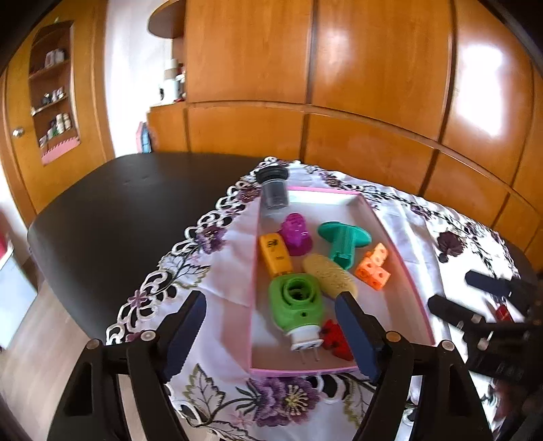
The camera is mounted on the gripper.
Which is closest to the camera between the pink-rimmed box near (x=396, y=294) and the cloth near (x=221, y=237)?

The pink-rimmed box

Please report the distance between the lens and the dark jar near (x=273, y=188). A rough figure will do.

32 cm

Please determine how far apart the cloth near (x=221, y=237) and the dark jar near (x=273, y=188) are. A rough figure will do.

11 cm

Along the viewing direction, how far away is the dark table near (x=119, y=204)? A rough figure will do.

38 cm

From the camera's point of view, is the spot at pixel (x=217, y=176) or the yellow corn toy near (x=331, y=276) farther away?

The spot at pixel (x=217, y=176)

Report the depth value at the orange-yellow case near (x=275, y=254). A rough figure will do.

23 cm

